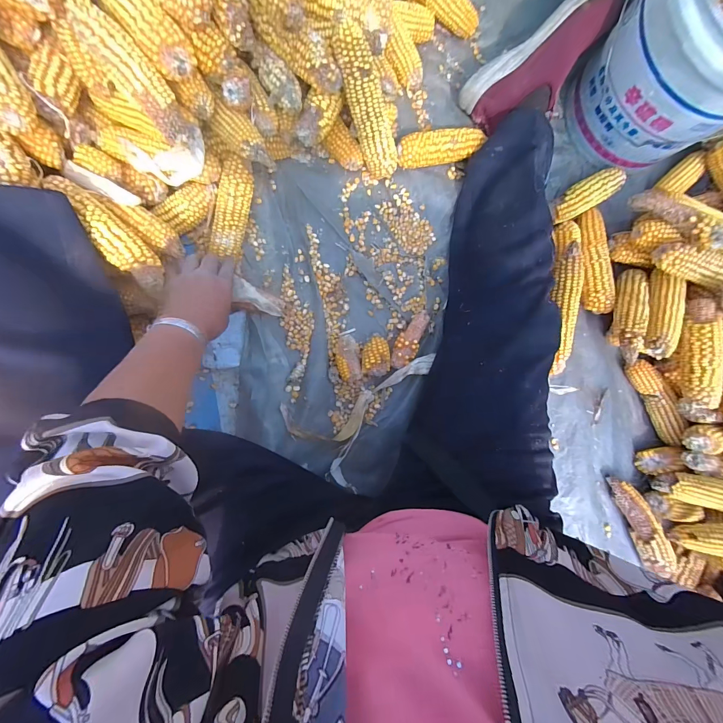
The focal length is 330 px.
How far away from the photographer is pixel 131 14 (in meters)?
0.37

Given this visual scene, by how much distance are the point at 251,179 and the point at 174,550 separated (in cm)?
49.0

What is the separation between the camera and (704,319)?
529mm

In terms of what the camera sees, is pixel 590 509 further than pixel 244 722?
Yes

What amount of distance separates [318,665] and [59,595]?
0.439 ft

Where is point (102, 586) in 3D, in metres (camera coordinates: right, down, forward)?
(-0.126, 0.110, 0.163)

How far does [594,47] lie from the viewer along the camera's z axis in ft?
1.77

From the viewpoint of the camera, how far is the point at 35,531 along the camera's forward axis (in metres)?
0.18

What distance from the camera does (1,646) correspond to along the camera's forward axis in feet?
0.46

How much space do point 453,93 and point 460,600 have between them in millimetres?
743

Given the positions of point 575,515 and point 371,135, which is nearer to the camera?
point 371,135

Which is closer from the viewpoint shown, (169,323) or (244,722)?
(244,722)

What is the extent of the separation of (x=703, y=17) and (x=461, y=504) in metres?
0.63

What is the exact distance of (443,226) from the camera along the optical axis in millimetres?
592

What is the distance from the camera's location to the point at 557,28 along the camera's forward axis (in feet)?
1.60

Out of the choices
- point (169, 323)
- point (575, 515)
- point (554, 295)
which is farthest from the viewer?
point (575, 515)

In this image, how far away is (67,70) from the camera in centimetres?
39.7

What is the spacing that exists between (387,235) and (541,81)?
0.33m

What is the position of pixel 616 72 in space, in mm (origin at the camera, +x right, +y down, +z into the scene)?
(378, -429, 496)

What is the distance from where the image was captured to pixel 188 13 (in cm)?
37.3

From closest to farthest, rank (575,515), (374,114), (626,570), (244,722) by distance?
1. (244,722)
2. (626,570)
3. (374,114)
4. (575,515)

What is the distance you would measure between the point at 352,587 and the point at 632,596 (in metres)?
0.21

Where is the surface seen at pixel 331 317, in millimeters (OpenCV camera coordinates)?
(-51, -75, 566)
